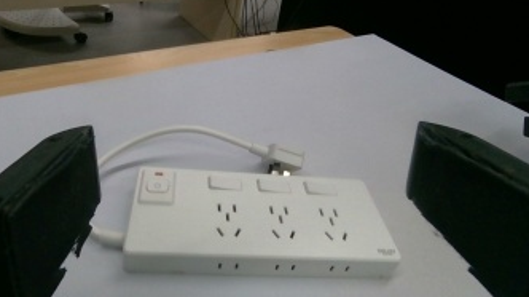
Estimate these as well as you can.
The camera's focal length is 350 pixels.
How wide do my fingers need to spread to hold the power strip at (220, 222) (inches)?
3.4 inches
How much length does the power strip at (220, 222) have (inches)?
8.3 inches
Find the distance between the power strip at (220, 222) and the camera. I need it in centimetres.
27.0 centimetres
